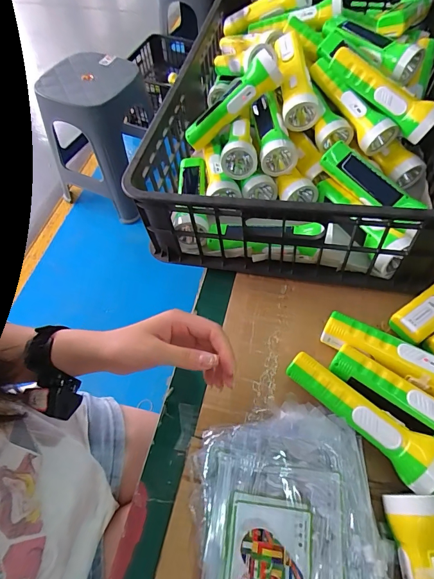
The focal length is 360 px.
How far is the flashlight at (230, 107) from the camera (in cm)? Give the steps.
Edges: (276, 57), (194, 148)
Actual size ≈ 19.0 cm
Size in the image = sqrt((276 - 194)^2 + (148 - 57)^2) = 122 px
Distance = focal length * actual size / size in the image = 360 * 19.0 / 122 = 56.1 cm
